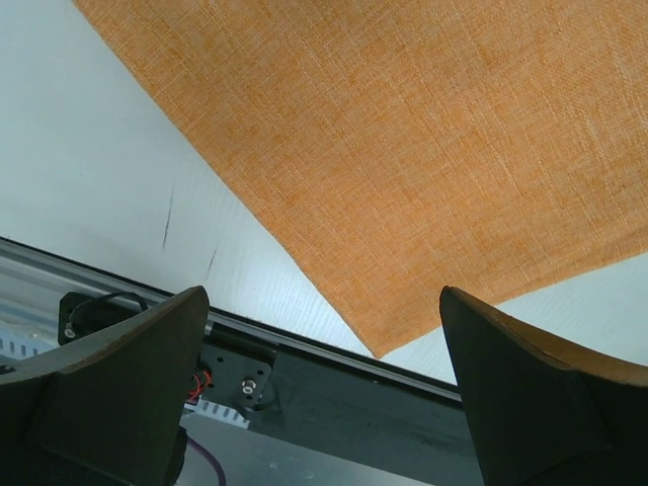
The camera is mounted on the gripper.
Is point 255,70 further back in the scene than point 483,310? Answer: Yes.
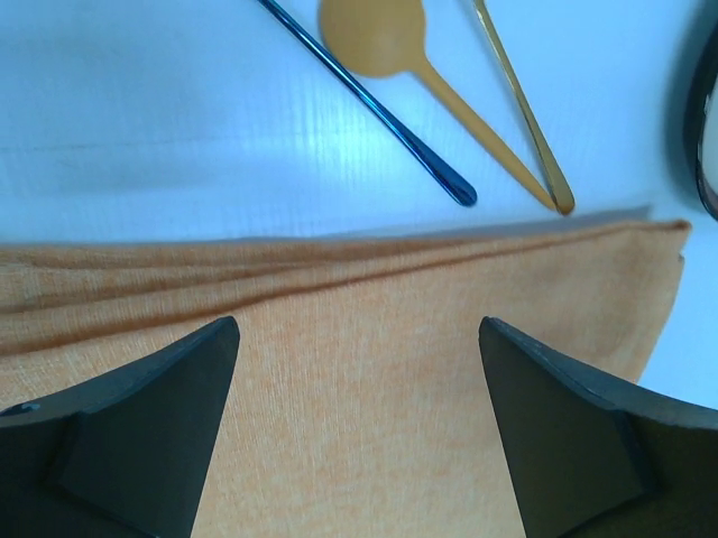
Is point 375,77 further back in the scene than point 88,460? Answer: Yes.
